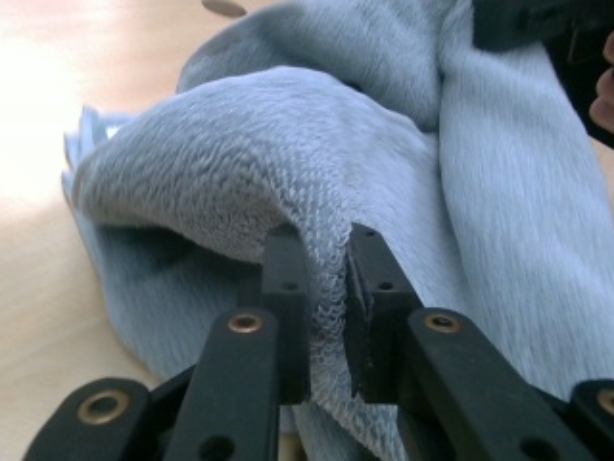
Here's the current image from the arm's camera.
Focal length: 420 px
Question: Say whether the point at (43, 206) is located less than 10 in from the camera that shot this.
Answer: Yes

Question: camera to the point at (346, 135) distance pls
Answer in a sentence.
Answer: The point at (346, 135) has a depth from the camera of 14.3 cm.

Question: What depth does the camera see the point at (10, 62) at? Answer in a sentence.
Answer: The range from the camera to the point at (10, 62) is 27.7 cm.

